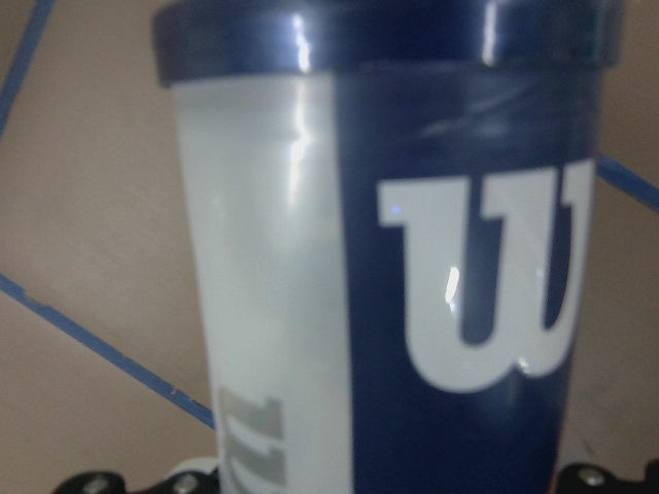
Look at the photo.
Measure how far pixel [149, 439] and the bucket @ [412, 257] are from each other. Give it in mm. 258
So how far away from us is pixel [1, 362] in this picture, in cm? 30.7
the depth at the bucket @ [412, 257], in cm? 11.9
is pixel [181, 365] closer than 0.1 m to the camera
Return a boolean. False
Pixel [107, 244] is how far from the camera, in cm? 27.9
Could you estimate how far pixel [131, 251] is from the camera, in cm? 27.8
